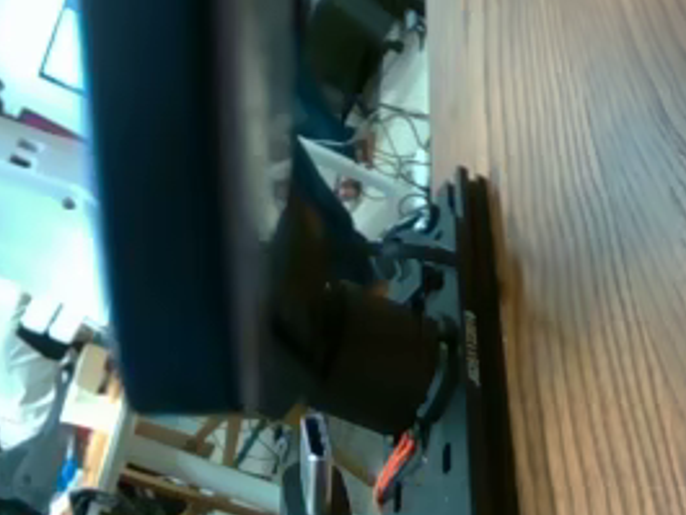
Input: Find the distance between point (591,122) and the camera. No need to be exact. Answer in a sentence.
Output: The estimated depth of point (591,122) from the camera is 0.43 meters.
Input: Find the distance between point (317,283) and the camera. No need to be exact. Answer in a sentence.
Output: The estimated depth of point (317,283) from the camera is 0.37 meters.
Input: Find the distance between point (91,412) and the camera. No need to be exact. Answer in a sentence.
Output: The estimated depth of point (91,412) from the camera is 1.66 meters.
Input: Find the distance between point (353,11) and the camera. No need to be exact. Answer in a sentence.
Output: The estimated depth of point (353,11) from the camera is 3.71 meters.
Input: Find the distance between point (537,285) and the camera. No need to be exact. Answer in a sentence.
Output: The estimated depth of point (537,285) from the camera is 0.41 meters.
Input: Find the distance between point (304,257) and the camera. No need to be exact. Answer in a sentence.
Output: The estimated depth of point (304,257) from the camera is 0.36 meters.
